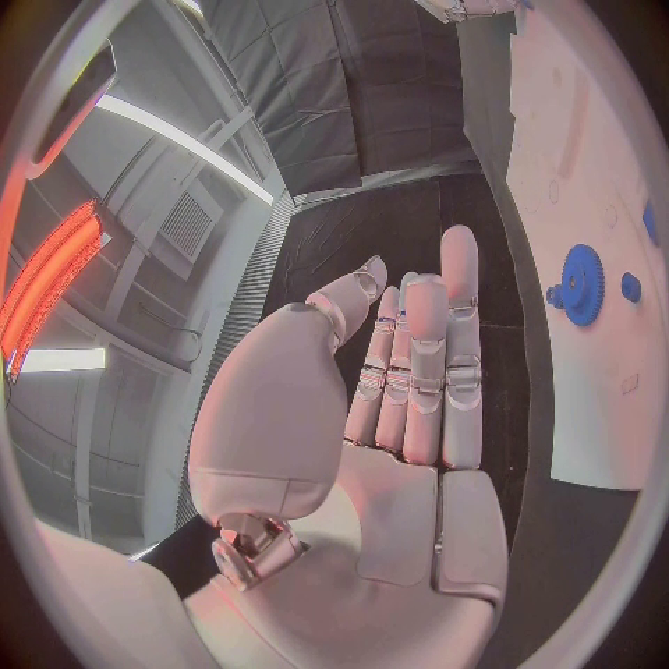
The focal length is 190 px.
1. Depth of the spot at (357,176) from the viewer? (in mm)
Approx. 1148 mm
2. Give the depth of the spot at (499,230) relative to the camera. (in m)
Approx. 0.705 m
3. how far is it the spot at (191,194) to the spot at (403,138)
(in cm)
Approx. 193.8 cm
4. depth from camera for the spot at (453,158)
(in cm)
Approx. 94.9 cm
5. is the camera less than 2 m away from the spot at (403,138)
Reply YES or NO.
YES
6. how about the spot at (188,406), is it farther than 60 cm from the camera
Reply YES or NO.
YES
